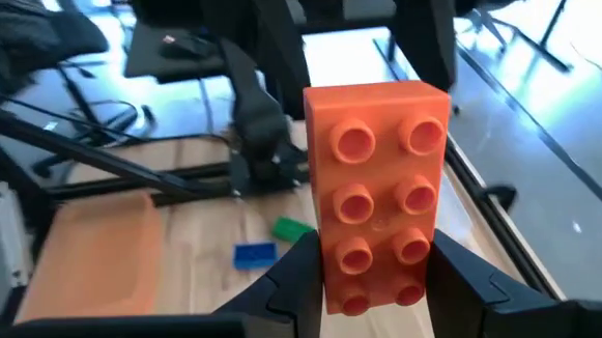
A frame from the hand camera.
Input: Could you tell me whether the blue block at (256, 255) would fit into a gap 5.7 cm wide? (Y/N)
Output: Y
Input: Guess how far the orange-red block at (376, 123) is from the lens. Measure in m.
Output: about 0.077 m
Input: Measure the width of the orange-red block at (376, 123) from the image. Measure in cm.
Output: about 3.0 cm
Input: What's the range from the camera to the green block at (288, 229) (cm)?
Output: about 55.0 cm
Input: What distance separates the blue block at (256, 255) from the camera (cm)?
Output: about 51.2 cm
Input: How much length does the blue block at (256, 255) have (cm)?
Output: about 6.6 cm
